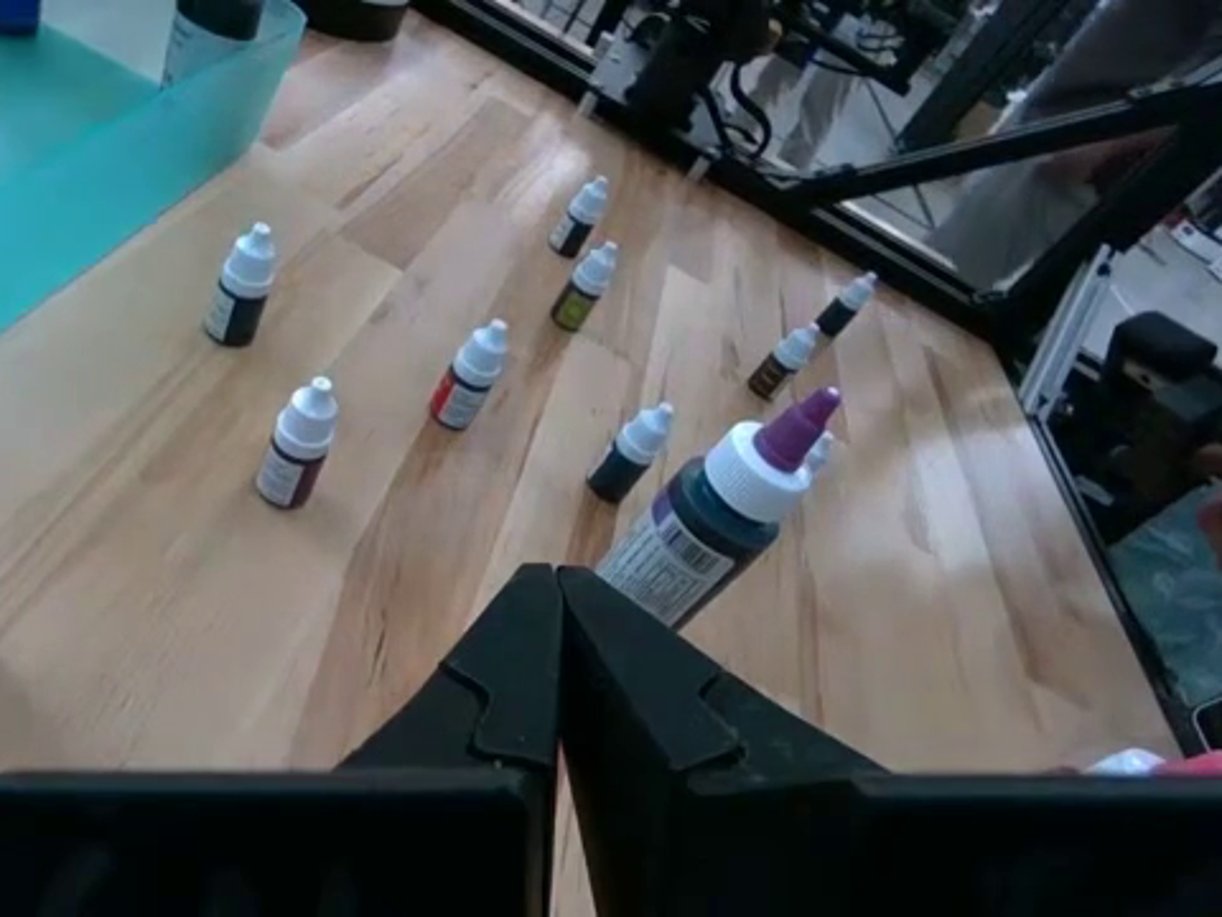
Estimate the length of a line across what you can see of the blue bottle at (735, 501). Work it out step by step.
True span ≈ 3.3 cm
Endpoints: (692, 458), (773, 539)
Apparent span = √((773 − 692)² + (539 − 458)²) = 115 px
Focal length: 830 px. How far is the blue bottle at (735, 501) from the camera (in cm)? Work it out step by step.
Depth = focal length × true span / apparent span = 830 × 3.3 / 115 = 23.8 cm
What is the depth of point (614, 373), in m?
0.415
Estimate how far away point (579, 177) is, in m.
0.575
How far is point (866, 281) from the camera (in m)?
0.550
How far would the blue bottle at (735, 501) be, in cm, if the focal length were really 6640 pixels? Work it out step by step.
Depth = focal length × true span / apparent span = 6640 × 3.3 / 115 = 190.5 cm
